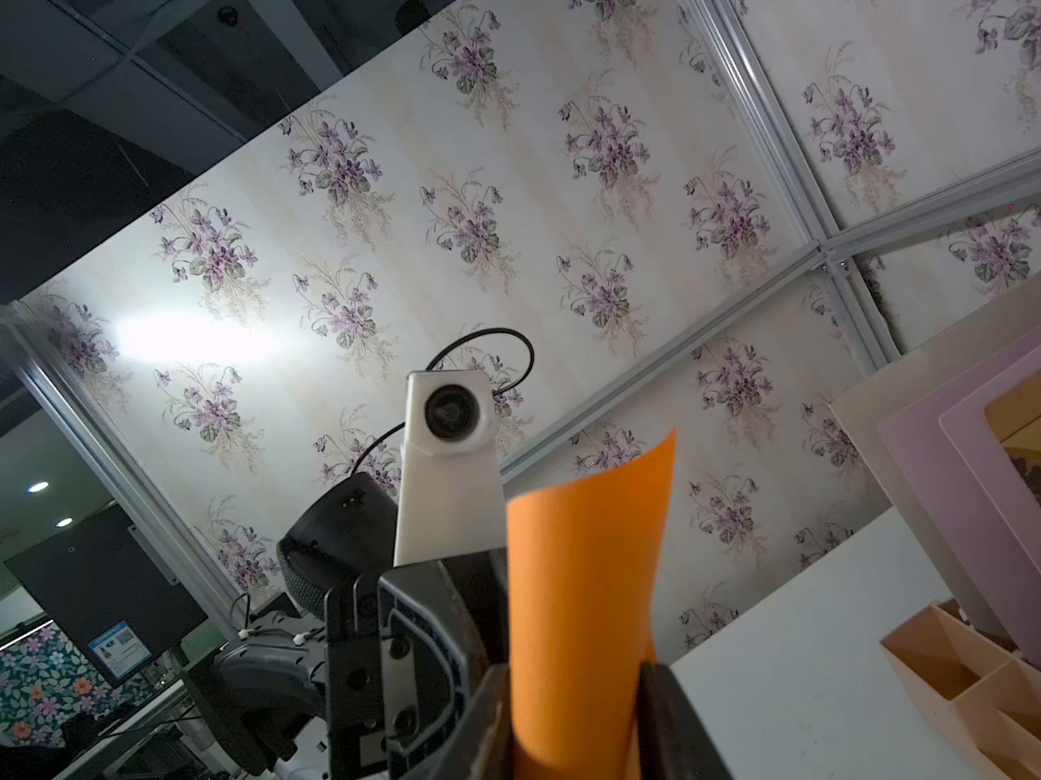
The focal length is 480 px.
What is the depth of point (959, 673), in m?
0.463
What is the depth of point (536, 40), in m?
0.679
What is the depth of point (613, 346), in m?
0.741
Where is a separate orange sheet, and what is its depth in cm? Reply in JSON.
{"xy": [587, 529], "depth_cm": 7.8}
